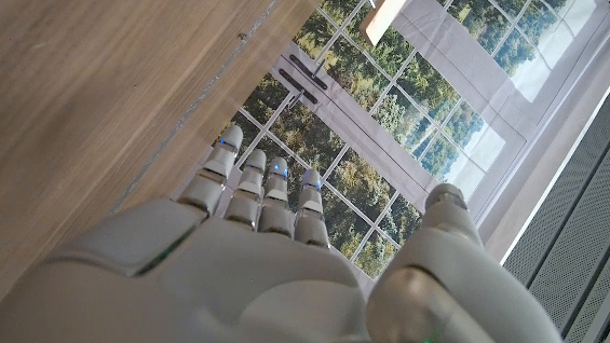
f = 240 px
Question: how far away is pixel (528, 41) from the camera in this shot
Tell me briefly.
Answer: About 29.8 inches from the camera.

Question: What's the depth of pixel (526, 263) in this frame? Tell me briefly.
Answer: About 49.9 inches from the camera.

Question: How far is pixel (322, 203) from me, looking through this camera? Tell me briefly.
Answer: I'd say 26.1 inches.

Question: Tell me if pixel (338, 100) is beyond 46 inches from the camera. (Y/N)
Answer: N.

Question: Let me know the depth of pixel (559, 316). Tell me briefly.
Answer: Close to 41.0 inches.

